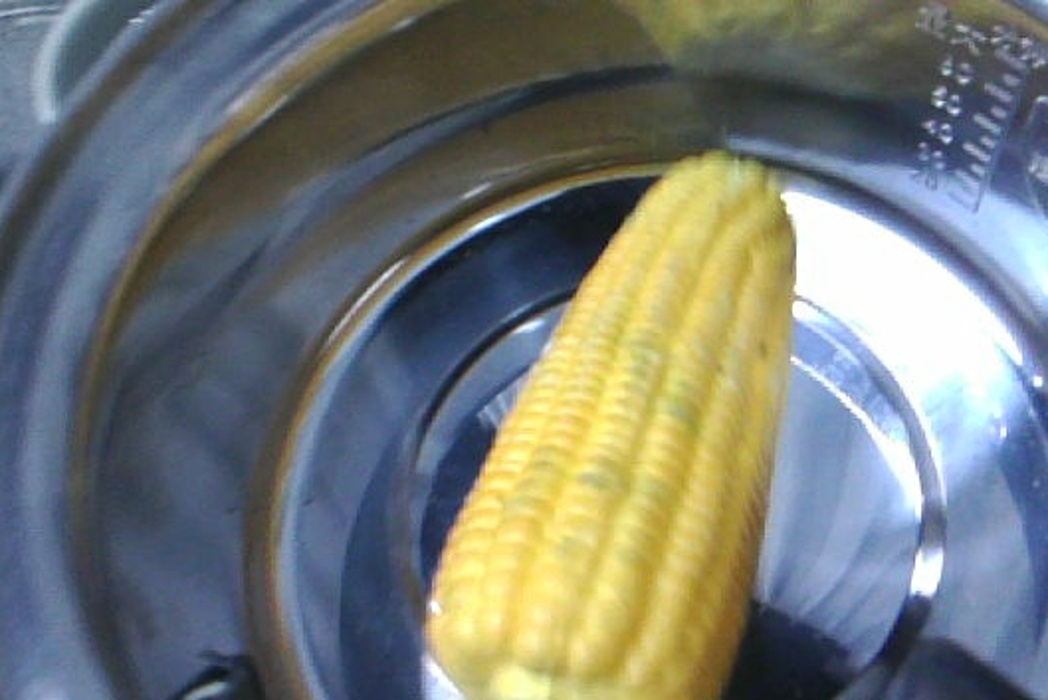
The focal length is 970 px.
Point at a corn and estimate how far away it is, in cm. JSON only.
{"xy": [587, 619], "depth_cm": 15.4}
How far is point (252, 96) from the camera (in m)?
0.201
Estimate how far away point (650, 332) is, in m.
0.181
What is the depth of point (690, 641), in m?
0.159
